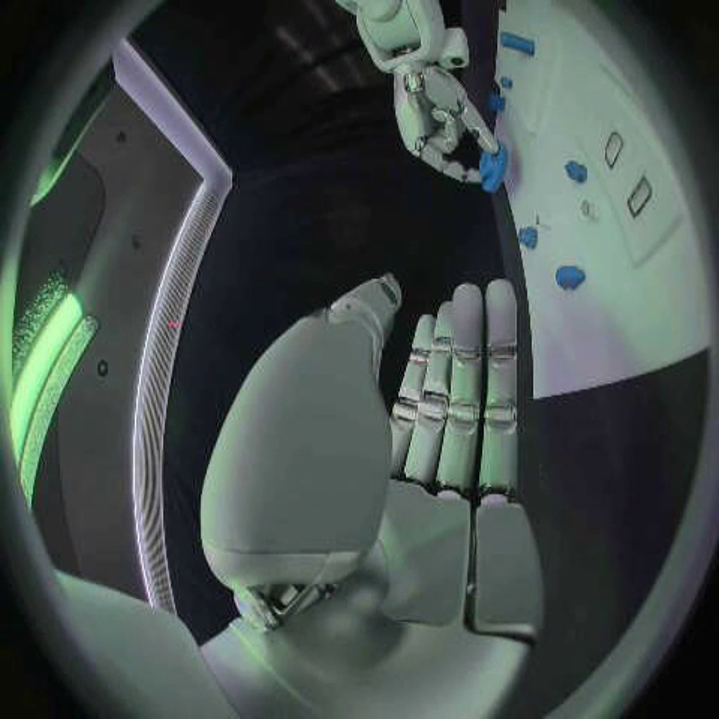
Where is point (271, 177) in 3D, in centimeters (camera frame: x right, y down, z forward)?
(-58.9, -94.3, 104.1)

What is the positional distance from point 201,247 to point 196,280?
21.7 centimetres

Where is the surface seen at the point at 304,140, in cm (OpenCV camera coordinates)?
(-39.0, -118.6, 103.6)

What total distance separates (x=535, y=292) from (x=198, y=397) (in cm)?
124.2

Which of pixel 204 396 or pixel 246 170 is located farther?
pixel 246 170

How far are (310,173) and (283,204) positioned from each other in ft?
0.68

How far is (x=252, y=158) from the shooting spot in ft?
4.14

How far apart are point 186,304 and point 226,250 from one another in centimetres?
39.1

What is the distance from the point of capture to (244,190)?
1.13m

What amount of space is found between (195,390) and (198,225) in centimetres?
101.0

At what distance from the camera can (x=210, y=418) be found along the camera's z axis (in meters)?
0.76

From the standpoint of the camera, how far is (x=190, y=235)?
102.9cm

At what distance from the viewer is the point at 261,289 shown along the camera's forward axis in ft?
2.66

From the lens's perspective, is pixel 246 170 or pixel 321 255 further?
pixel 246 170

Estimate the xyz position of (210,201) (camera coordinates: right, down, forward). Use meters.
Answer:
(-1.222, -1.010, 1.164)

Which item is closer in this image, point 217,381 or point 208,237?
point 217,381

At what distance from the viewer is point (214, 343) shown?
84.4 centimetres

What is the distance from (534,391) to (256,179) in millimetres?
1703

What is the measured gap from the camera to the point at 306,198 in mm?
864

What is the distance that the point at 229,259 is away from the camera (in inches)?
37.77

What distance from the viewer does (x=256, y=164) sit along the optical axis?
1191 millimetres
